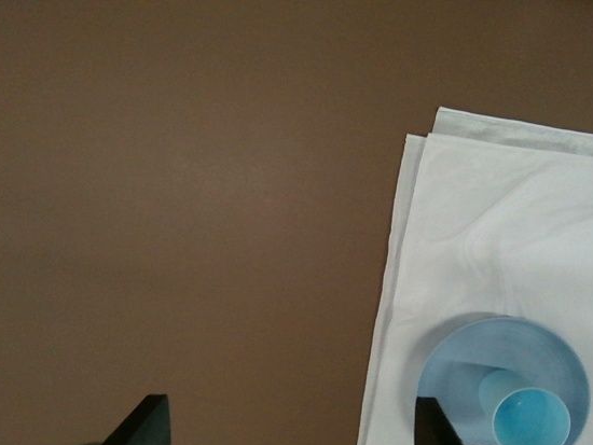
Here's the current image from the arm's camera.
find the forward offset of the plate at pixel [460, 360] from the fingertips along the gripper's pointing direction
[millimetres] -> Still 333 millimetres.
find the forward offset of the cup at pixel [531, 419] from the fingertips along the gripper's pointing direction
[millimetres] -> Still 278 millimetres.
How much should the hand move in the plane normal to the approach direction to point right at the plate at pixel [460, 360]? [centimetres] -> Move the gripper 18.2 centimetres right and 8.5 centimetres down.
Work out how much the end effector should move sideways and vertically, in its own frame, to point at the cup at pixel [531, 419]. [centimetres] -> Aligning the claw with the cup at pixel [531, 419] in the gripper's own frame takes 24.2 centimetres right and 13.4 centimetres down.
